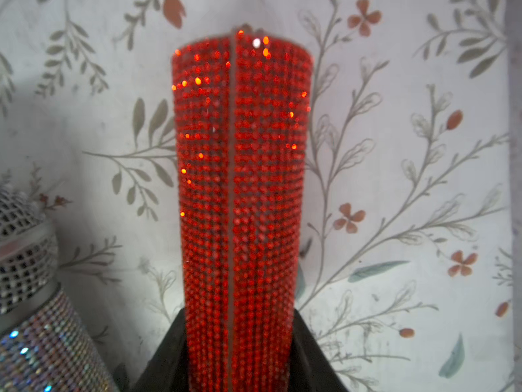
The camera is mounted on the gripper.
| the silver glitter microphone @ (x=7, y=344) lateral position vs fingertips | left by 75 millimetres |
